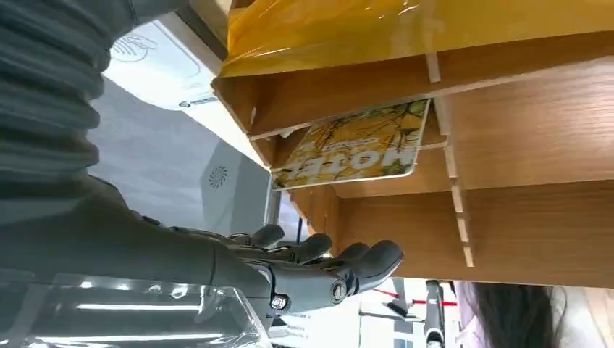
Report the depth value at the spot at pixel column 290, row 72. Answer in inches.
6.6 in.
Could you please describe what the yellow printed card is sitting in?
It is sitting in a wooden unit divided into compartments.
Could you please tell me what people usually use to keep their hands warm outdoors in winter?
Gloves or mittens
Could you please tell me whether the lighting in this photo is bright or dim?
Bright
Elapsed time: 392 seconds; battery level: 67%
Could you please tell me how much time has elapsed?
392 seconds
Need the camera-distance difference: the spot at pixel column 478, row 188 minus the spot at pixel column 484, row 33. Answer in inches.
4.5 in.
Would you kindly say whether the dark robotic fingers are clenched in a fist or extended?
Extended
